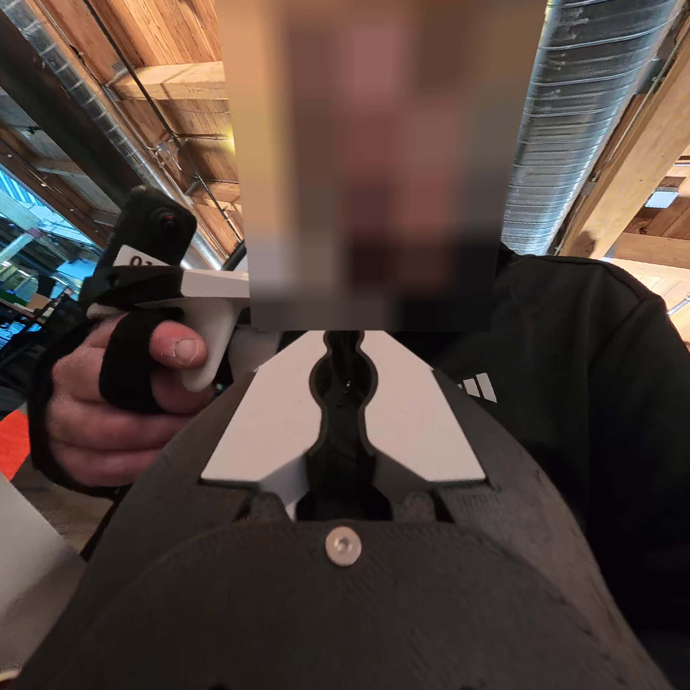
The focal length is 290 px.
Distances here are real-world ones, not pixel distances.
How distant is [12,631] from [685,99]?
249.5 cm

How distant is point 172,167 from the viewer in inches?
151.19

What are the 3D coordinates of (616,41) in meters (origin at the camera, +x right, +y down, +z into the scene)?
(1.053, -1.177, 1.122)

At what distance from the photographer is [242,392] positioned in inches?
3.40

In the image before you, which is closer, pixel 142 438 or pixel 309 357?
pixel 309 357

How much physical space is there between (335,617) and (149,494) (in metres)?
0.04

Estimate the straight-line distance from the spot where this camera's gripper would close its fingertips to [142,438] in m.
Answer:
0.13

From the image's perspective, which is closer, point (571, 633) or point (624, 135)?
point (571, 633)

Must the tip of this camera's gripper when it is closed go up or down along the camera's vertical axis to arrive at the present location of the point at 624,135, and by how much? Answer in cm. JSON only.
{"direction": "up", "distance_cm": 121.5}

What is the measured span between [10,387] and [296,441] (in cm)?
360.6

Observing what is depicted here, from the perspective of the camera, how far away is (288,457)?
6.8 centimetres

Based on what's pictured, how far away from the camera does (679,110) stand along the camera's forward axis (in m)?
1.40

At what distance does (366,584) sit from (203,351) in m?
0.12

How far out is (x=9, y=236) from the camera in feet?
15.36

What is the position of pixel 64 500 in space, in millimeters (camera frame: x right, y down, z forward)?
(-1537, 850, 1587)

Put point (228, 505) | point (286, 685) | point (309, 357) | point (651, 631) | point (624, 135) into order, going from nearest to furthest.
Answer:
point (286, 685)
point (228, 505)
point (309, 357)
point (651, 631)
point (624, 135)

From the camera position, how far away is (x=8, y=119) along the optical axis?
4529mm

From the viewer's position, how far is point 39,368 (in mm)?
178

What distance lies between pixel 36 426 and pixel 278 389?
6.84 inches

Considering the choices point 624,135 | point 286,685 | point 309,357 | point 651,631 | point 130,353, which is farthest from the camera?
point 624,135

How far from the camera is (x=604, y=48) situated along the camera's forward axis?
1148mm

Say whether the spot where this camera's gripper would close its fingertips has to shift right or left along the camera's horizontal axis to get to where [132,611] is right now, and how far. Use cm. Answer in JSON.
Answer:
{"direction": "left", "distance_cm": 3.1}

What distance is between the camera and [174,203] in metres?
0.21

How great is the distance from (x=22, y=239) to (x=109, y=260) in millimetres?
7069

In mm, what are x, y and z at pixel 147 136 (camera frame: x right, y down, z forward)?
(-2404, -2535, 3524)

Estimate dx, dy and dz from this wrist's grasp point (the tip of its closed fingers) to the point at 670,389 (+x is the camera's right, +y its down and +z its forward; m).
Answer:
(0.237, 0.048, 0.059)

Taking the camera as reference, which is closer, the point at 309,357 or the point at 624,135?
the point at 309,357
